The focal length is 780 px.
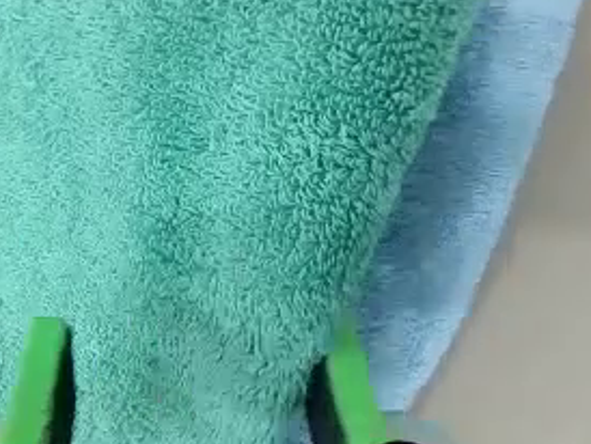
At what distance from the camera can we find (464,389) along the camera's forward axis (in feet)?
0.733

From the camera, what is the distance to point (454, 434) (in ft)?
0.747

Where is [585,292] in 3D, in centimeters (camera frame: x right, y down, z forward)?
(8.1, 2.0, 20.9)

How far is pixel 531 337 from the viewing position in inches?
8.47

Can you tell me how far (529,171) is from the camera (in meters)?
0.204

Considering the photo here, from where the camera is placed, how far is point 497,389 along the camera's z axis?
0.221 m

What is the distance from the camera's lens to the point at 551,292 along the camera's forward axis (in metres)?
0.211

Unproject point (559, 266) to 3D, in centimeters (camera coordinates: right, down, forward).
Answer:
(7.3, 1.3, 20.9)

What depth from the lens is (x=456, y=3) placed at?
0.427 feet

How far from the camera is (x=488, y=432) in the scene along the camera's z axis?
0.739 ft

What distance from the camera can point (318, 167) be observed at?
0.469 feet

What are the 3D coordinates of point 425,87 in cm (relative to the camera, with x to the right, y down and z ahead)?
(2.3, -2.3, 13.6)
